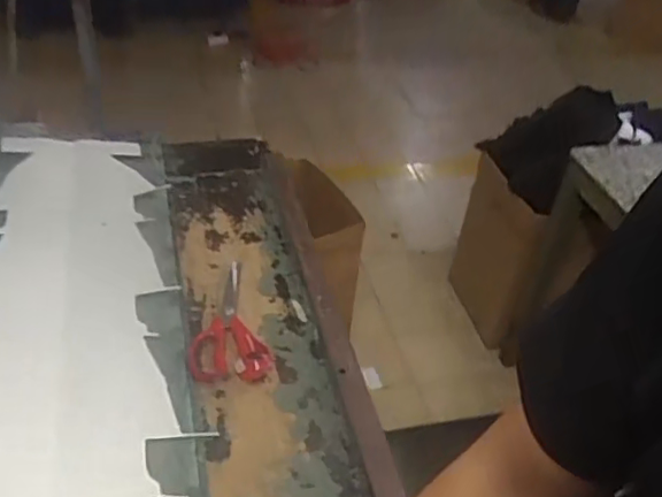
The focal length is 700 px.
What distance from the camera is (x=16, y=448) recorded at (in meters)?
0.645

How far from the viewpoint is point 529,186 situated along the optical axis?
76.55 inches

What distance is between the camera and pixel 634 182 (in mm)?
1742

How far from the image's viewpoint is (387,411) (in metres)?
2.087

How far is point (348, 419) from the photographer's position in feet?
2.381

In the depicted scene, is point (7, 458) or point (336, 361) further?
point (336, 361)

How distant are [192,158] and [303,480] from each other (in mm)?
612

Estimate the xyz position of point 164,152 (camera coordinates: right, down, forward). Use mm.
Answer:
(-262, -151, 1095)

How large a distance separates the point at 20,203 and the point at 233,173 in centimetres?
30.6

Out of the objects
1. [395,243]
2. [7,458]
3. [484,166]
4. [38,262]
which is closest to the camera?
[7,458]

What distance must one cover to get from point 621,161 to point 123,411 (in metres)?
1.487

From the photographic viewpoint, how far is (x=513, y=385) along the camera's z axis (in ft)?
7.393

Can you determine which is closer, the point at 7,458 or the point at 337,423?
the point at 7,458

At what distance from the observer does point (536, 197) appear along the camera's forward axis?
6.378ft

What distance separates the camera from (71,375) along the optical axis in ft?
2.375

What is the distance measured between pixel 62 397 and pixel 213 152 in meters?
0.531

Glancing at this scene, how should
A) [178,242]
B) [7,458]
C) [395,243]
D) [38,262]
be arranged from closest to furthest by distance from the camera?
1. [7,458]
2. [38,262]
3. [178,242]
4. [395,243]

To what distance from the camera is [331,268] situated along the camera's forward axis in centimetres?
184.3

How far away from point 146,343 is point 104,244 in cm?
19.0

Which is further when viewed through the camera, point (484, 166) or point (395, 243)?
point (395, 243)

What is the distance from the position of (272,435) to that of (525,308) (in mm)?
1446

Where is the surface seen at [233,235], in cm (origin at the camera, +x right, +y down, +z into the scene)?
(-13.3, -1.8, 95.5)

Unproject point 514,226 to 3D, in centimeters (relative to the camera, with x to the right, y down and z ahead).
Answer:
(50.4, -6.1, 195.4)
